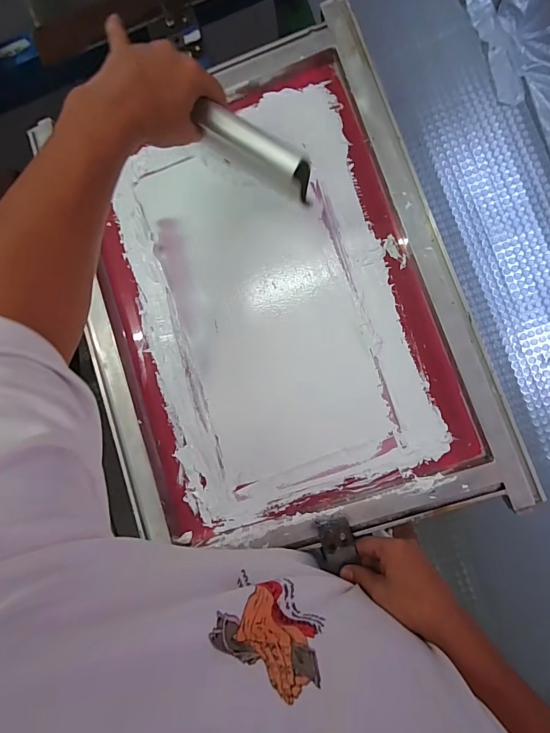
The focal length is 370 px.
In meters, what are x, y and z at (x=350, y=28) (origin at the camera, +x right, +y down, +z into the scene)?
(0.098, -0.437, 0.434)

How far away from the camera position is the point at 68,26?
1.780 feet

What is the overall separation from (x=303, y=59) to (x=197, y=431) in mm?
518

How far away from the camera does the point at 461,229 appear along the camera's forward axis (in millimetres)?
1179

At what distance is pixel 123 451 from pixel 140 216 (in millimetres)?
321

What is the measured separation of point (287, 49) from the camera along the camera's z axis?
17.97 inches

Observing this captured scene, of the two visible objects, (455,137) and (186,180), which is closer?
(186,180)

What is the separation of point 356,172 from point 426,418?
33.5 centimetres

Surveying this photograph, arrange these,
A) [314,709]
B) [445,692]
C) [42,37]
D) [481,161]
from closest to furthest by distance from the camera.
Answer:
[314,709], [445,692], [42,37], [481,161]

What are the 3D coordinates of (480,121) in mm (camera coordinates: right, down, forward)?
(685, -818, 1122)

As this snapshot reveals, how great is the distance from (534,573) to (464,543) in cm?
25.0

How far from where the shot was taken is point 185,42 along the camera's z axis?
51.1cm

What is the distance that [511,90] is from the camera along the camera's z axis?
107.6 centimetres

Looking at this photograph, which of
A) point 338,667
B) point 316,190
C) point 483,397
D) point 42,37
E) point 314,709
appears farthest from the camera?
point 42,37

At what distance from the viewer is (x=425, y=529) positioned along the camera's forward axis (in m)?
1.270

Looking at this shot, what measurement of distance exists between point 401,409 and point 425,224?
0.233 m

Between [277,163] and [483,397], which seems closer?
[277,163]

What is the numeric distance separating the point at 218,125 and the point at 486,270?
3.757 feet

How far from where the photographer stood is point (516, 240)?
3.835ft

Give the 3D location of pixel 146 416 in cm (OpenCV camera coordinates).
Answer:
(-17.0, 6.3, 52.3)

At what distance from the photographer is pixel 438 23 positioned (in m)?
1.105

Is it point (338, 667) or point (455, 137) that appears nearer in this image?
point (338, 667)

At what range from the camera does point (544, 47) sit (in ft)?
3.403
